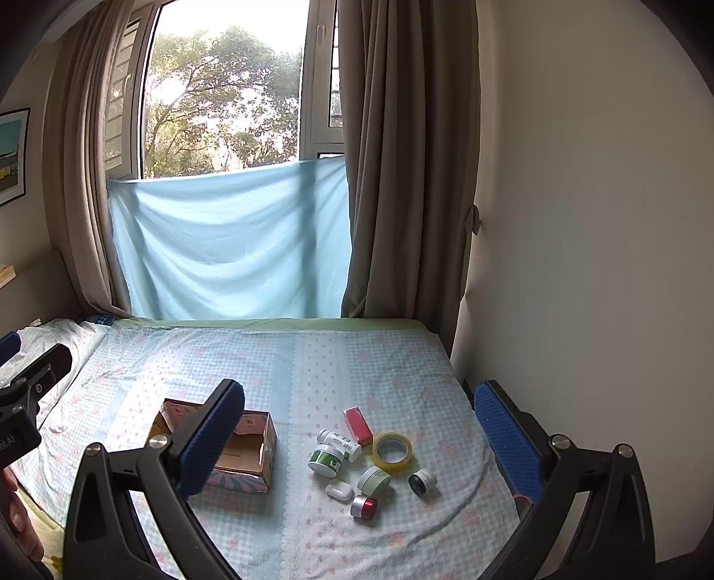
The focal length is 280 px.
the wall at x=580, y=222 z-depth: 0.45 m
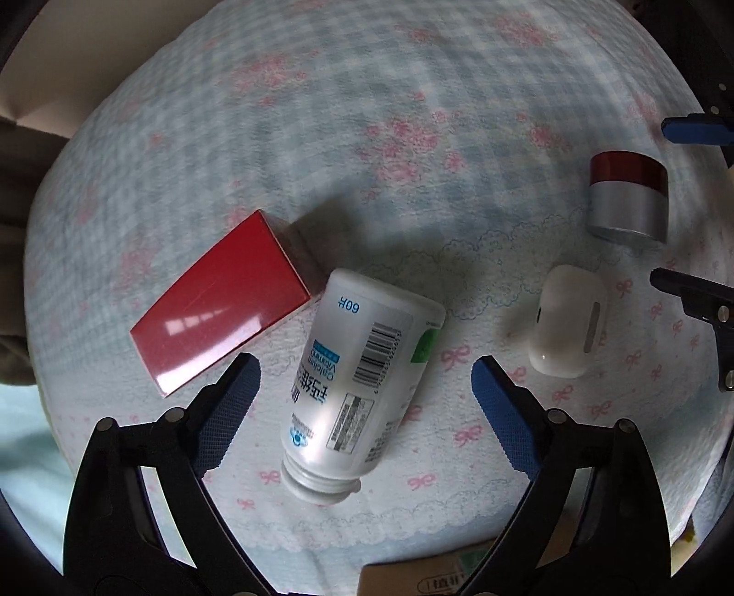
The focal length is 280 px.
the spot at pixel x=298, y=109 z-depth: 0.13 m
